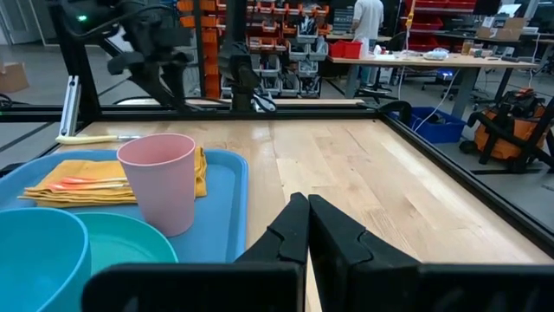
Say the depth of pixel [148, 234]. (Unit: metres)
0.29
What distance is there between pixel [148, 234] and pixel [2, 291]? (Unit: metres)
0.11
If you stretched a string from pixel [505, 31] straight to pixel [443, 129], how long would it be? (Unit: metres)
1.47
